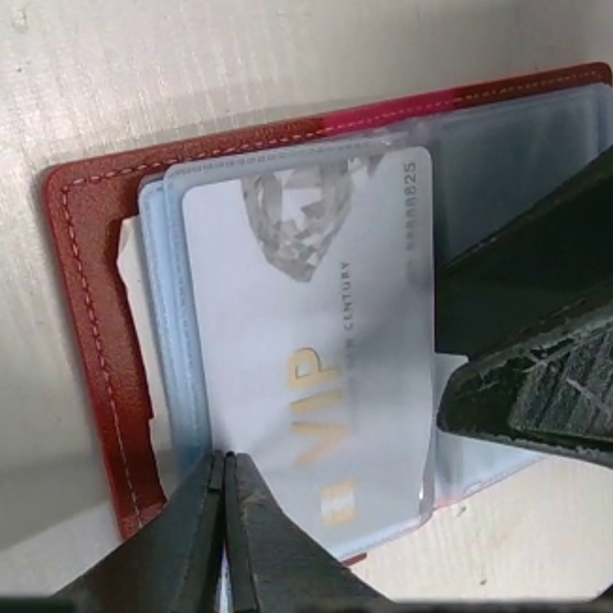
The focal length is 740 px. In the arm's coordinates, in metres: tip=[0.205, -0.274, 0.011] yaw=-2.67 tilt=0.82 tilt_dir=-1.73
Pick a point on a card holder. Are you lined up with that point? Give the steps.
Card holder: pixel (91, 279)
Where the gripper would land, going straight down: (204, 459)
Error right in the picture ≈ -0.024 m
Error up in the picture ≈ 0.039 m
Picture right, in the arm's axes = (cos(yaw), sin(yaw)) = (cos(-2.67), sin(-2.67)) = (-0.891, -0.454)
Picture up, in the arm's axes = (-sin(yaw), cos(yaw)) = (0.454, -0.891)
Move = error right · picture right + error up · picture up = -0.024 · (-0.891, -0.454) + 0.039 · (0.454, -0.891) = (0.039, -0.024) m
Goal = tip + move = (0.205, -0.274) + (0.039, -0.024) = (0.244, -0.298) m
Length of the move = √(0.039² + (-0.024)²) = 0.046 m
Lined up (within 0.02 m)? 0.046 ≥ 0.02, so no
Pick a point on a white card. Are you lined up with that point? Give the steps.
White card: pixel (328, 354)
Where the gripper would land, going straight down: (204, 459)
Error right in the picture ≈ 0.025 m
Error up in the picture ≈ 0.021 m
Picture right, in the arm's axes = (cos(yaw), sin(yaw)) = (cos(-2.67), sin(-2.67)) = (-0.891, -0.454)
Picture up, in the arm's axes = (-sin(yaw), cos(yaw)) = (0.454, -0.891)
Move = error right · picture right + error up · picture up = 0.025 · (-0.891, -0.454) + 0.021 · (0.454, -0.891) = (-0.013, -0.030) m
Goal = tip + move = (0.205, -0.274) + (-0.013, -0.030) = (0.192, -0.304) m
Length of the move = √((-0.013)² + (-0.030)²) = 0.033 m
Lined up (within 0.02 m)? 0.033 ≥ 0.02, so no
